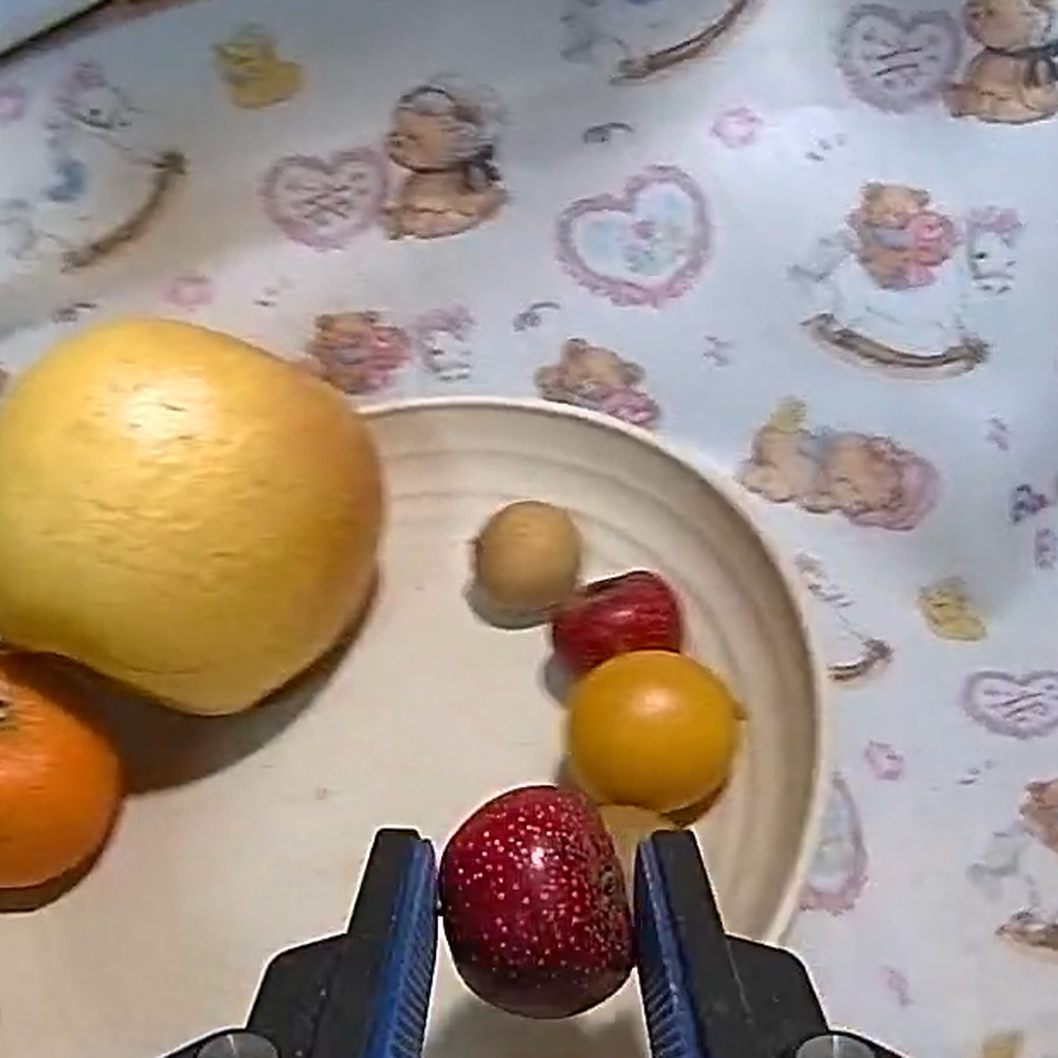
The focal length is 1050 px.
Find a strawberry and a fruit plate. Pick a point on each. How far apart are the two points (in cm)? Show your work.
Strawberry: at (539, 920), depth ≈ 11.2 cm
Fruit plate: at (740, 544), depth ≈ 19.8 cm
Difference across the image ≈ 6.0 cm
Depth difference = 19.8 − 11.2 = 8.6 cm
Total distance = √(difference across the image² + depth difference²) = √(6.0² + 8.6²) = 10.5 cm
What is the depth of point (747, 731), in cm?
18.1
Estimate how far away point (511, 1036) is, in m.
0.163
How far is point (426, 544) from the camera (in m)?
0.243
